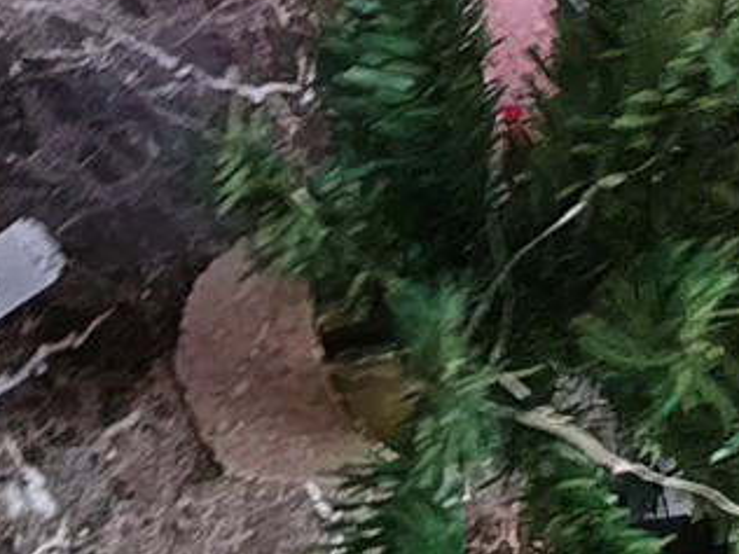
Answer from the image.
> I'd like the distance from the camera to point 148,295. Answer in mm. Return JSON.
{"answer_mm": 276}
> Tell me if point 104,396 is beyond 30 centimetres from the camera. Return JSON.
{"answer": false}
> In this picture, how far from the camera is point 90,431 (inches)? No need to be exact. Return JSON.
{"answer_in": 9}
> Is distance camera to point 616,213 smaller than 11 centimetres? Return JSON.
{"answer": false}
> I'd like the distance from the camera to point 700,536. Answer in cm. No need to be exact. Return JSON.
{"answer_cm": 55}
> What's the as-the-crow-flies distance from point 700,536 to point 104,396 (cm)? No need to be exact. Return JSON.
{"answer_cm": 48}
